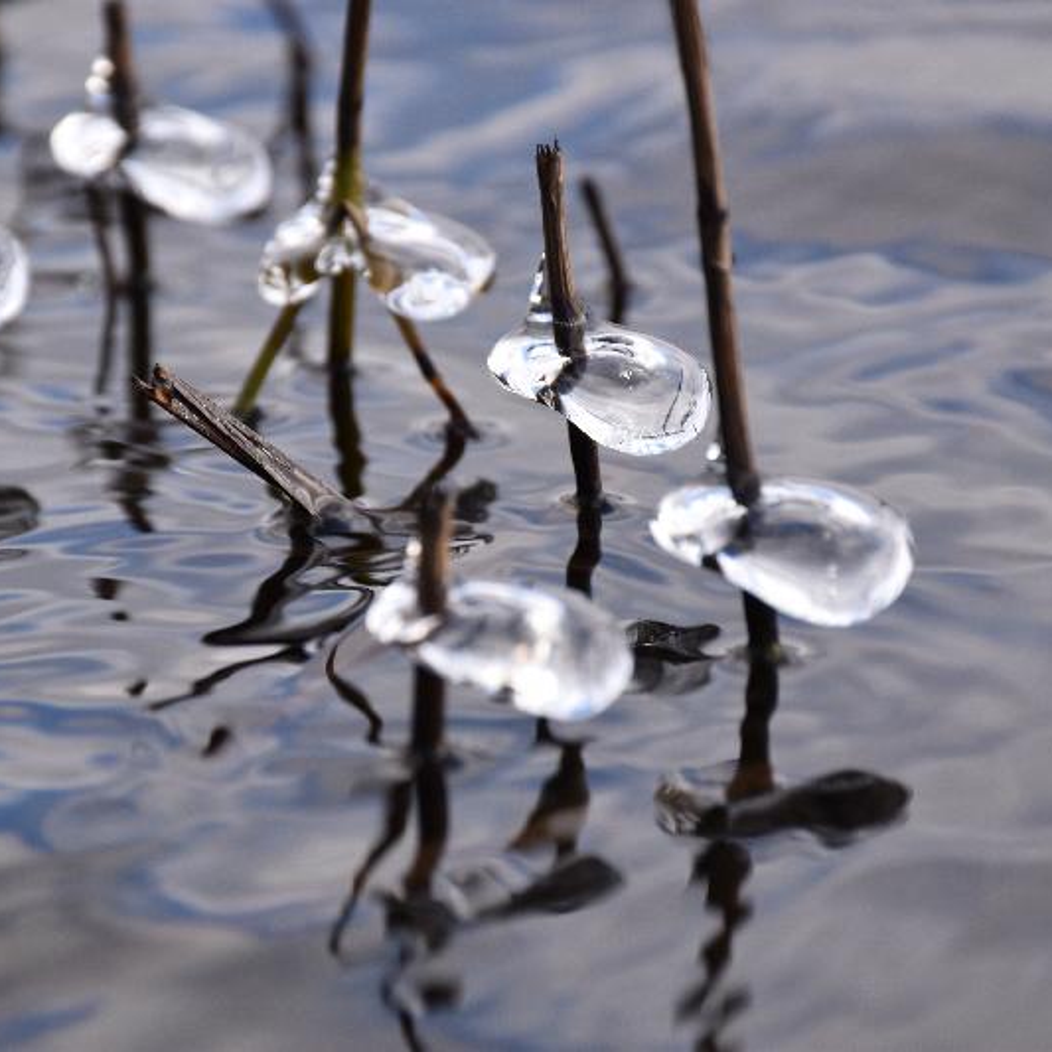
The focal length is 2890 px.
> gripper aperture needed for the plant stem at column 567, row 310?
approximately 0.2 inches
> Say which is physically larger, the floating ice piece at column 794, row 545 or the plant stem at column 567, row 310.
the plant stem
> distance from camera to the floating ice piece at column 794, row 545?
approximately 17.6 inches
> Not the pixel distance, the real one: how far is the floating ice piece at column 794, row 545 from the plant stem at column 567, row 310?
approximately 2.8 inches
